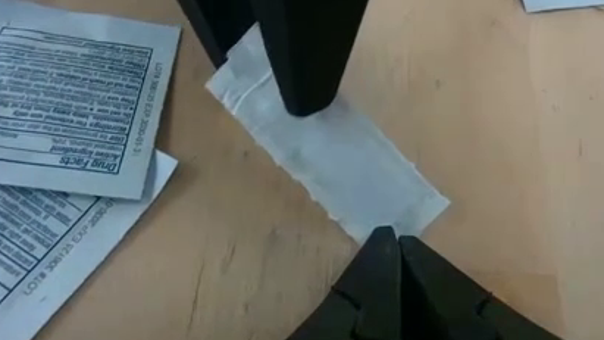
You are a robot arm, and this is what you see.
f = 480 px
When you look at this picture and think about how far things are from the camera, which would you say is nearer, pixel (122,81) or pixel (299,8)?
pixel (299,8)
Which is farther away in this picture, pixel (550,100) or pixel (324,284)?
pixel (550,100)
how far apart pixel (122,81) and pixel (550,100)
11.5 cm
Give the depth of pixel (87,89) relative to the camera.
11.7 cm
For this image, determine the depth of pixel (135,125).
11.4 cm
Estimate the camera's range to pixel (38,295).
9.9 cm
